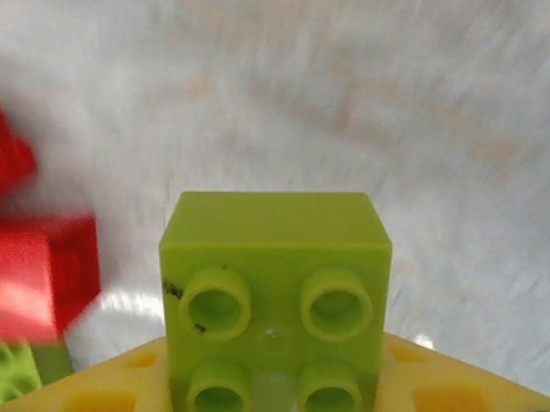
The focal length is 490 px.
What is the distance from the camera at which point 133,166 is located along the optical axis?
162mm

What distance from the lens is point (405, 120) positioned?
6.04 inches

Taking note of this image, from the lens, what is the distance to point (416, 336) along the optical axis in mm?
168

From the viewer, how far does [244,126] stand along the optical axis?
0.515ft

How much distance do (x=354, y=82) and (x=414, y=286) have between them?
0.071 metres

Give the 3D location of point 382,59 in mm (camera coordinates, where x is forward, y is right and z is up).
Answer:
(150, 34, 46)

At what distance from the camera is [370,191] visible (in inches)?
6.26

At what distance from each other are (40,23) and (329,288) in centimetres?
14.0

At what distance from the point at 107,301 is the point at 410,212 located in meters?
0.109

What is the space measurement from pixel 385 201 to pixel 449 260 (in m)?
0.030

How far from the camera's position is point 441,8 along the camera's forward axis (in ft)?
0.477

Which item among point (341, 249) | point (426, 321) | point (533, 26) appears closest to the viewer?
point (341, 249)

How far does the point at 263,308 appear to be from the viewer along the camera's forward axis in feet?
0.233

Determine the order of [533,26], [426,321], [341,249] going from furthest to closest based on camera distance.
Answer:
[426,321] > [533,26] > [341,249]

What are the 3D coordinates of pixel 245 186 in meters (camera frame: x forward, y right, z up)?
(0.161, -0.010, 0.007)

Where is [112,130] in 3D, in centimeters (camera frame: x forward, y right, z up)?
(16.0, -5.4, 2.5)

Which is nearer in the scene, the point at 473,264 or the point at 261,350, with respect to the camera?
the point at 261,350

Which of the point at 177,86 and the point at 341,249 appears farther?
the point at 177,86

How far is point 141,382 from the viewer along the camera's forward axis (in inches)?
2.90

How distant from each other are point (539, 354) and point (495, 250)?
0.130 ft

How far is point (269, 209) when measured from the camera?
3.11 inches

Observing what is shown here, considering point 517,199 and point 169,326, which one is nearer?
point 169,326
